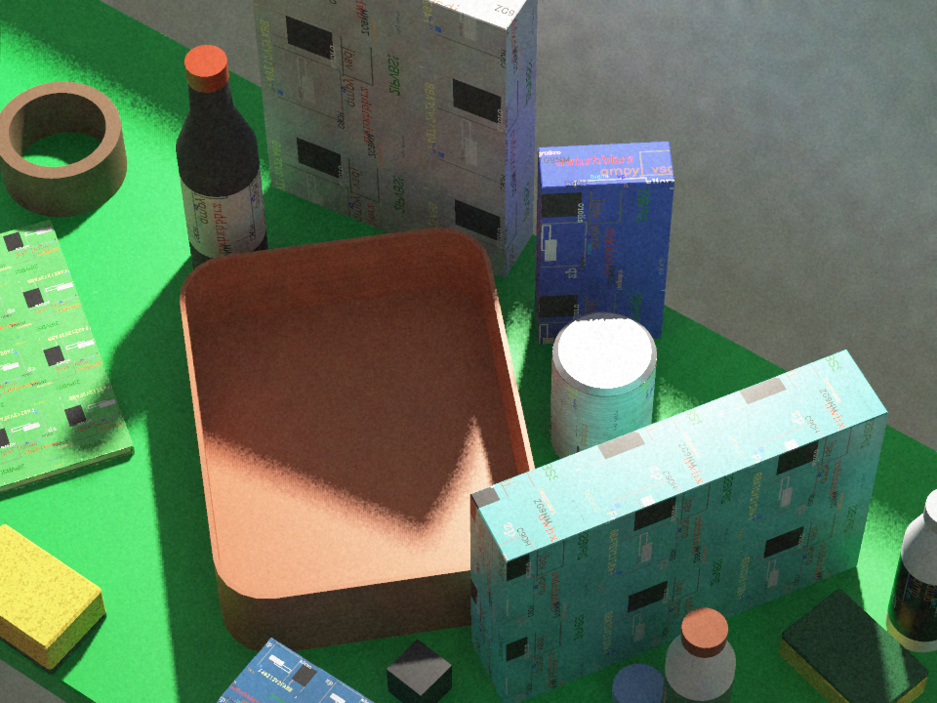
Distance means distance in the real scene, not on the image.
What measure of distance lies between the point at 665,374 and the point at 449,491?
194 mm

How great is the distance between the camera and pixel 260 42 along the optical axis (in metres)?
2.042

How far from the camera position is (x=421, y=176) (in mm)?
2074

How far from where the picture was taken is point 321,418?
204.7 centimetres

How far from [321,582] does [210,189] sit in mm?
301

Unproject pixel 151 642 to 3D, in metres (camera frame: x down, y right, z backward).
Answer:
(0.205, -0.223, -1.939)

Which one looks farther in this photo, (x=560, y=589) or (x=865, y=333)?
(x=865, y=333)

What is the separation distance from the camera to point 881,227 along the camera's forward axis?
7.293ft

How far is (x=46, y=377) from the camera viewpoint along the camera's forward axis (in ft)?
6.764

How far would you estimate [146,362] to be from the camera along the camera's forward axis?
2.081 meters

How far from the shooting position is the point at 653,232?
1.985 metres

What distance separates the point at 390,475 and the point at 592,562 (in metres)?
0.262

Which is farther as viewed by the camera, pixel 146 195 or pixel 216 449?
pixel 146 195

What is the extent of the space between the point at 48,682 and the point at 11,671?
93.4cm

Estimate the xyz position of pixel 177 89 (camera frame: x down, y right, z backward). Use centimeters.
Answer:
(-21.3, -23.7, -224.1)

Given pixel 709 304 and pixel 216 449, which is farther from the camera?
pixel 709 304

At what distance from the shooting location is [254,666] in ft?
6.030
